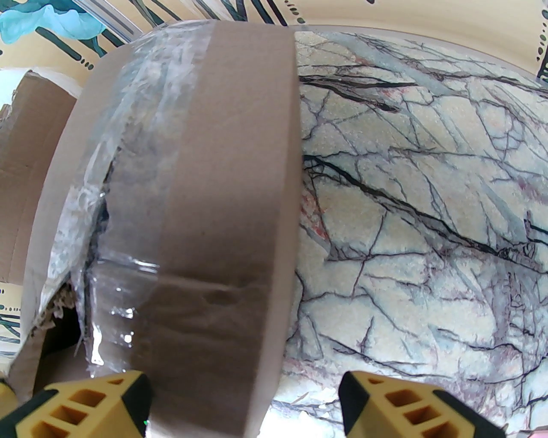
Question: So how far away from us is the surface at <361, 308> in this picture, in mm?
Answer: 215 mm

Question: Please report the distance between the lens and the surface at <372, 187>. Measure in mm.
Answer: 237 mm

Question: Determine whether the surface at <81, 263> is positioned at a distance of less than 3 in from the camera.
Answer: No

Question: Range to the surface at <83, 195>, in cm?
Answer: 11 cm

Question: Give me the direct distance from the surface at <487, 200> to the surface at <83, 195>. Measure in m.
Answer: 0.29 m

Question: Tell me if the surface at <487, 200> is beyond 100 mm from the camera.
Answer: Yes

